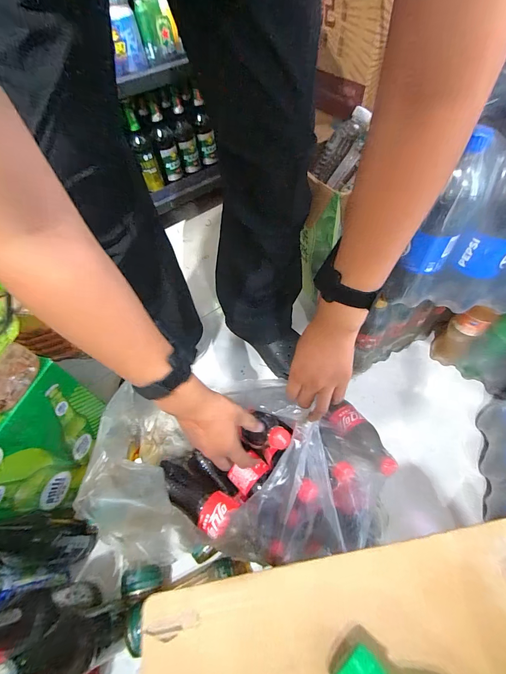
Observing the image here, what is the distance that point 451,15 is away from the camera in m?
0.17

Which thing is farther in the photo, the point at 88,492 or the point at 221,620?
the point at 88,492

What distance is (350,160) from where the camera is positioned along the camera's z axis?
2.031 feet

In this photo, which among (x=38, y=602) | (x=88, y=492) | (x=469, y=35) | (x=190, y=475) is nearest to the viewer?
(x=469, y=35)

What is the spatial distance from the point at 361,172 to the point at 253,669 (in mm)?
366

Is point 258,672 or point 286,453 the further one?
point 286,453

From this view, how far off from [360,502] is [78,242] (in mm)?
489

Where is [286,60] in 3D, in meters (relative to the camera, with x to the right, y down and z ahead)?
(0.037, -0.307, 0.340)

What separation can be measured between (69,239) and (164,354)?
0.13m

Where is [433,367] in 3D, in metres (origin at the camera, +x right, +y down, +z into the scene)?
(0.429, 0.072, 0.728)

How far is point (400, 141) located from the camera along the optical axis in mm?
226

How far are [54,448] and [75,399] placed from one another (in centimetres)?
8.4

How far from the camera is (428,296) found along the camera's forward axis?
491 millimetres

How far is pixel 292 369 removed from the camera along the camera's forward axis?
15.74 inches

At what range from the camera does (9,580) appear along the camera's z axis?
0.42 m

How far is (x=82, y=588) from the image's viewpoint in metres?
0.48

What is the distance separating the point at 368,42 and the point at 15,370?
2.746 feet

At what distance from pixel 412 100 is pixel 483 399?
26.43 inches

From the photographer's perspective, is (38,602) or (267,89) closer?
(267,89)

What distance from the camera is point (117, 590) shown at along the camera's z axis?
20.42 inches

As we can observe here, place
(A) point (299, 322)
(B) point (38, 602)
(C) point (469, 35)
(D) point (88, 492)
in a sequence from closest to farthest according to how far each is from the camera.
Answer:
(C) point (469, 35), (D) point (88, 492), (B) point (38, 602), (A) point (299, 322)

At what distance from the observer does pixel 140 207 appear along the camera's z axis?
469mm

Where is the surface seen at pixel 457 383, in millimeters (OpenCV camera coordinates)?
(466, 105, 696)
